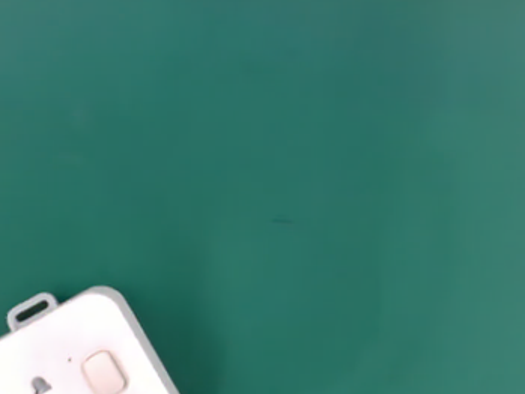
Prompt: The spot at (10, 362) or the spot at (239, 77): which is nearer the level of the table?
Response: spot at (239, 77)

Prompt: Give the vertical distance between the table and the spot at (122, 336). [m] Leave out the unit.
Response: 0.027

